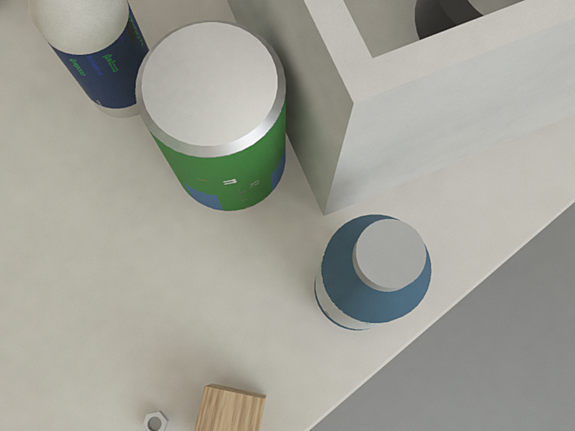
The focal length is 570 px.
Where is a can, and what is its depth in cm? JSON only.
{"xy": [216, 111], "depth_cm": 27.1}
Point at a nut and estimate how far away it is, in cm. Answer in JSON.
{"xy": [158, 414], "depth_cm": 33.5}
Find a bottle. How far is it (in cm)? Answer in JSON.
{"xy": [372, 272], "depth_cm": 23.9}
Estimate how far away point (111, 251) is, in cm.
36.6
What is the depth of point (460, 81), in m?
0.232
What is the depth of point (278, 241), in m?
0.368
